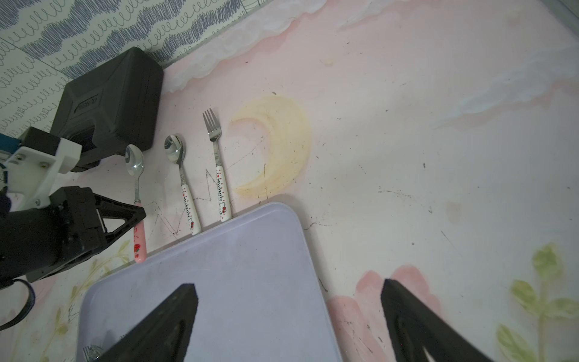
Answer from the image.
the fork located at x=214, y=128 left-right offset from the gripper axis (millimetres; count left as positive) ... 125
the lilac tray located at x=262, y=318 left-right offset from the gripper axis (millimetres; count left as positive) ... 29
the fork located at x=214, y=128 height off gripper centerline, wrist view (millimetres; use signs: + is down) ... -4
required vertical gripper shift to the lilac tray located at x=262, y=318, wrist frame (millimetres; use signs: + is down) ... 148
